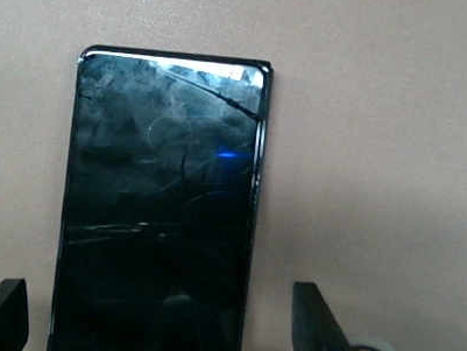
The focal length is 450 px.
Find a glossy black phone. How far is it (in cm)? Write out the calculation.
Location: (169, 126)
Opposite edges: (62, 223), (252, 244)
Apparent size = √((252 - 62)² + (244 - 223)²) = 191 px
Real size ≈ 7.3 cm
Distance from the camera = focal length × real size / apparent size = 450 × 7.3 / 191 = 17.2 cm
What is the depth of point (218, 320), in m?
0.167
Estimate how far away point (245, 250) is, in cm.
16.6
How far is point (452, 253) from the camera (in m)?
0.167
